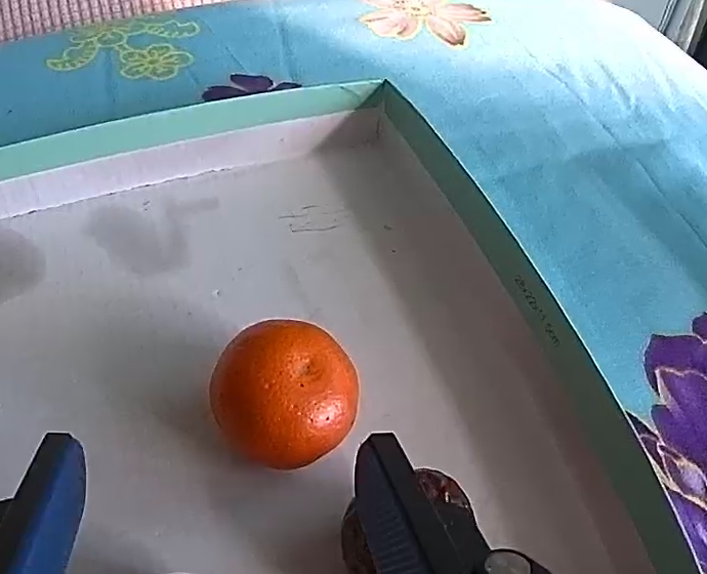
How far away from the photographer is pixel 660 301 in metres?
0.227

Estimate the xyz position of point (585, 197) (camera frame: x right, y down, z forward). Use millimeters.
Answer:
(102, -38, 259)

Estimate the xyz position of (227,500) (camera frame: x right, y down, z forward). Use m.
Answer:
(-0.033, 0.058, 0.162)

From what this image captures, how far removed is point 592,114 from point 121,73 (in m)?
0.240

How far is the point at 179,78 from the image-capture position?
0.283 meters

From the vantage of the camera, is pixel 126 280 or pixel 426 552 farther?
pixel 126 280

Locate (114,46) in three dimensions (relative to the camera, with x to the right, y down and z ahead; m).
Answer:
(-0.122, -0.129, 0.297)

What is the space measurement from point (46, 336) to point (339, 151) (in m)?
0.139

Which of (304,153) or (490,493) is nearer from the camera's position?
(490,493)

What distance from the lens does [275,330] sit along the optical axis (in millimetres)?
160

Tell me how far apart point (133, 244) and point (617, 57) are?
1.014 feet

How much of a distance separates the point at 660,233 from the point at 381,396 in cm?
15.1

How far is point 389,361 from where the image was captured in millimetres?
198

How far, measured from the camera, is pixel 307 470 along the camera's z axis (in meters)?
0.171

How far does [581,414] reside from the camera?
0.579 feet

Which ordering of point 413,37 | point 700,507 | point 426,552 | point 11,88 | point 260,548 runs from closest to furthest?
point 426,552 < point 260,548 < point 700,507 < point 11,88 < point 413,37

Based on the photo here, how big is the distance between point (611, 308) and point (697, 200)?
0.324 feet

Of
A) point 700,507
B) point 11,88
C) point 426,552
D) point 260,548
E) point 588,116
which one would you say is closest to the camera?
point 426,552

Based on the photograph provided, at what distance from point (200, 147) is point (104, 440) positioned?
0.393ft

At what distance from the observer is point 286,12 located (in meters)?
0.332

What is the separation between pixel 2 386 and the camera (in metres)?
0.171

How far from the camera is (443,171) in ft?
0.742

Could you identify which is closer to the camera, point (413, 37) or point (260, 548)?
point (260, 548)
